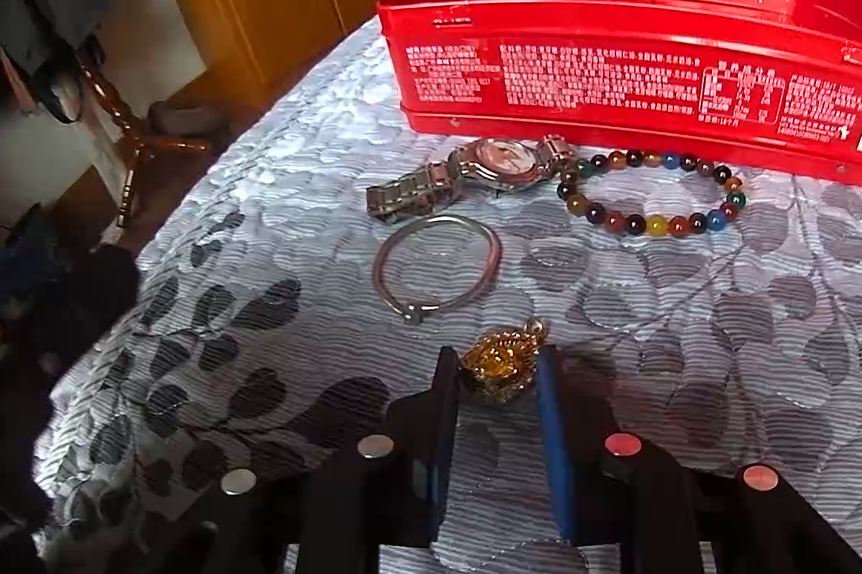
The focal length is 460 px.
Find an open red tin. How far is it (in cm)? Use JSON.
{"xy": [646, 87], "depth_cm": 16.6}
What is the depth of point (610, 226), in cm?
16.1
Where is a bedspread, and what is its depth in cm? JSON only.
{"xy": [831, 331], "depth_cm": 12.0}
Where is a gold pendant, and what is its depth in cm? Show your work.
Position in the image: (501, 365)
Endpoints: (499, 329), (518, 396)
Size in pixels = √((518 - 499)² + (396 - 329)²) = 70 px
True size ≈ 2.1 cm
Distance = focal length · true size / size in pixels = 460 · 2.1 / 70 = 13.8 cm
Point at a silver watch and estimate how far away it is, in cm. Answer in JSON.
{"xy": [468, 176], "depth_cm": 17.4}
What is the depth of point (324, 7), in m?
1.411
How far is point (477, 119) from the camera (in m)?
0.205
